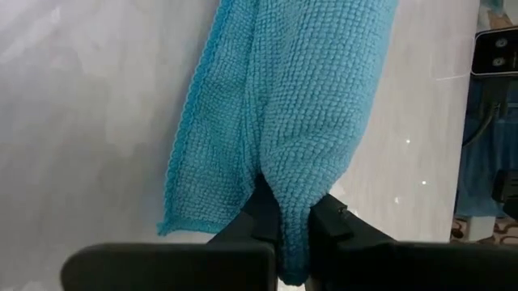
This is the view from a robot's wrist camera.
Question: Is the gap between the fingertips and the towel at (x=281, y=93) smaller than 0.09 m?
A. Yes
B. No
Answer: A. Yes

